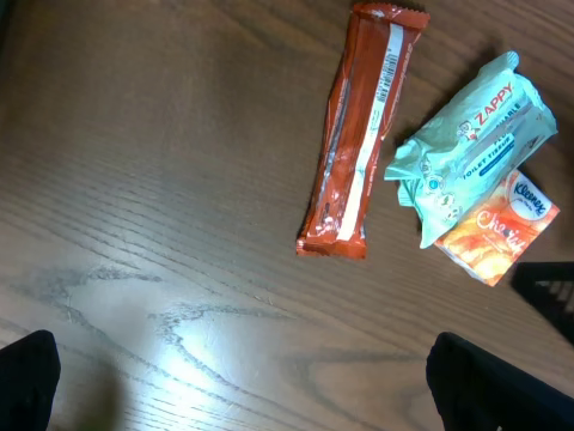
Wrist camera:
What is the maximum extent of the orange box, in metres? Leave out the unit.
0.074
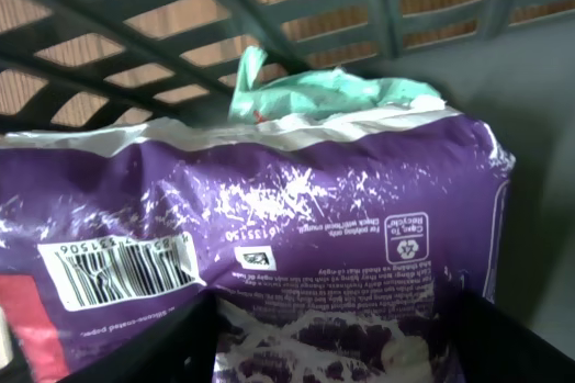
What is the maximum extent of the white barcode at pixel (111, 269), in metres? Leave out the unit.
0.035
